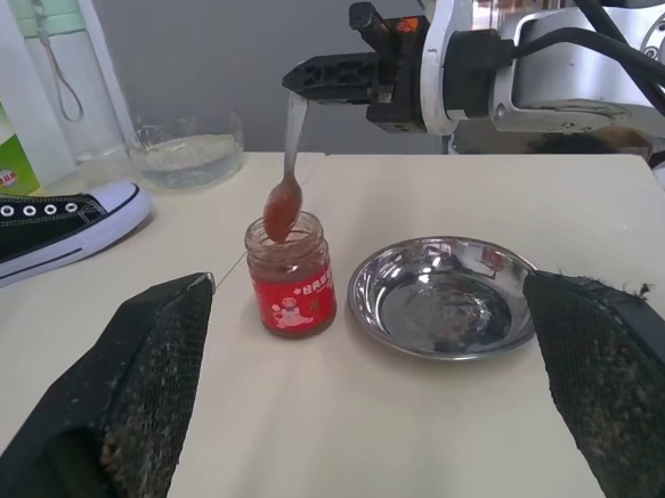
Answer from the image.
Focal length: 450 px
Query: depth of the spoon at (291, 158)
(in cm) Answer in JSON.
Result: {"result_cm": 27.7}
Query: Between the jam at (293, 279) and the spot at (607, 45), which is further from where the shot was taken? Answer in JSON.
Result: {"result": "jam at (293, 279)"}
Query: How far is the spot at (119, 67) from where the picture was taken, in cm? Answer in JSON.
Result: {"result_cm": 77.2}
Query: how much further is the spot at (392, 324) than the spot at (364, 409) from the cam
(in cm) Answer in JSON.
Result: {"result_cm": 5.2}
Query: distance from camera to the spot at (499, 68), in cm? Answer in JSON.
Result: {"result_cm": 21.6}
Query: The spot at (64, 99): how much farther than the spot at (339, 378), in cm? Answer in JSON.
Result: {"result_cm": 24.9}
